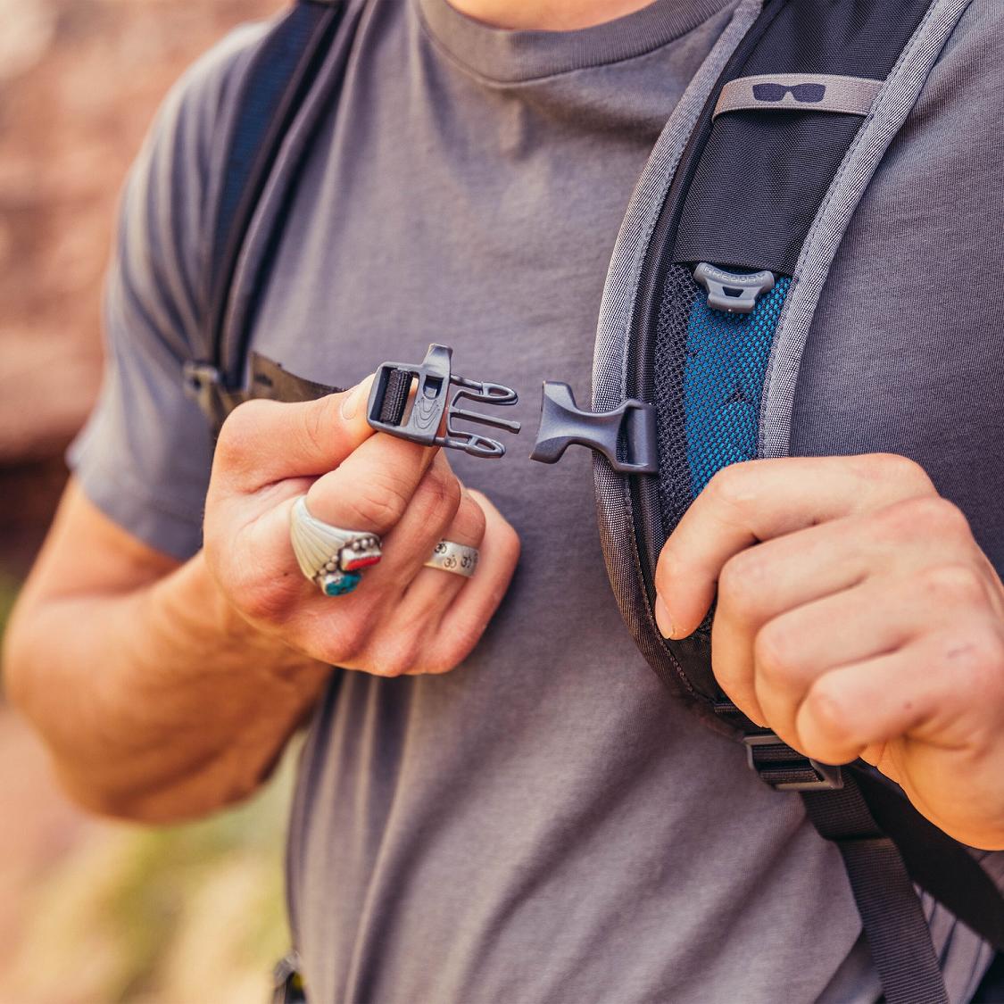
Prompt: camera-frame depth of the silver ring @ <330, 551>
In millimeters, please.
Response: 485 mm.

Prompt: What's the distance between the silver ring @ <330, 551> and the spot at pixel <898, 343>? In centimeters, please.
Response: 20.0 cm.

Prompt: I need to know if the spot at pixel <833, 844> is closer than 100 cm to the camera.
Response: Yep.

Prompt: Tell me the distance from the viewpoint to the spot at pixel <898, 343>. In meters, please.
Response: 0.512 m.

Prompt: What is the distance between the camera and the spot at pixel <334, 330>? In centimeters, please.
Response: 61.5 cm.

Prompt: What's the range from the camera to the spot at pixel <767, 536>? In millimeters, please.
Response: 465 mm.

